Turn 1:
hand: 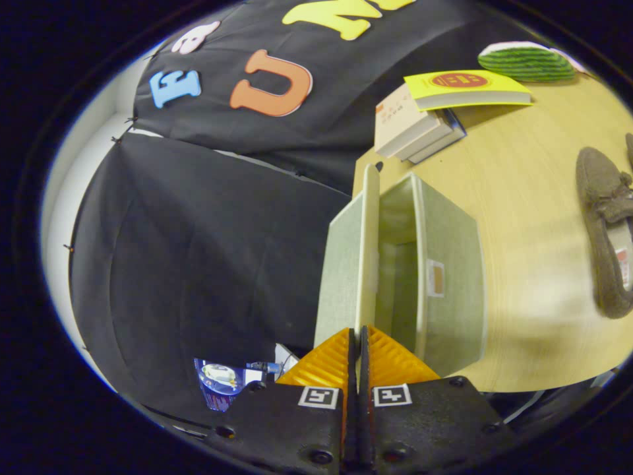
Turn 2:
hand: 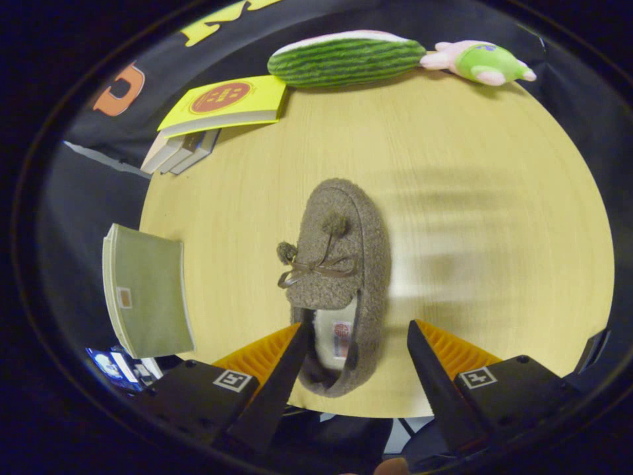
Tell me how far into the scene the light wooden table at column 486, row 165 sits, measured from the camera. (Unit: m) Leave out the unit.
0.174
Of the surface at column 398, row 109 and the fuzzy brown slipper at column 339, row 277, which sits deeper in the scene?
surface at column 398, row 109
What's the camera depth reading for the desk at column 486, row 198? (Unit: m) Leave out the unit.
0.168
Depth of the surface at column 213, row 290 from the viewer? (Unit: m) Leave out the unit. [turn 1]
0.854
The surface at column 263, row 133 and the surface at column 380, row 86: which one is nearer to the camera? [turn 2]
surface at column 380, row 86
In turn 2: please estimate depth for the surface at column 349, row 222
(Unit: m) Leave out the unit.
0.169
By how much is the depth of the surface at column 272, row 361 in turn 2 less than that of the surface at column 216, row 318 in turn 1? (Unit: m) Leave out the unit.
0.750
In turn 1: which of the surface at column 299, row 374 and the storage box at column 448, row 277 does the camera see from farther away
storage box at column 448, row 277
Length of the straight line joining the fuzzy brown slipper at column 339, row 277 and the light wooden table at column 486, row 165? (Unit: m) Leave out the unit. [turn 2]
0.223
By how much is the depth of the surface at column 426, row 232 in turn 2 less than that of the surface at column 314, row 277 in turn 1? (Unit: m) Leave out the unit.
0.830
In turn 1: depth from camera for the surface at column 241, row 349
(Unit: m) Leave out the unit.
0.866
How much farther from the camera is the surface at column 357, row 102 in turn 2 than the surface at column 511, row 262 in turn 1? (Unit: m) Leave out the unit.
0.083
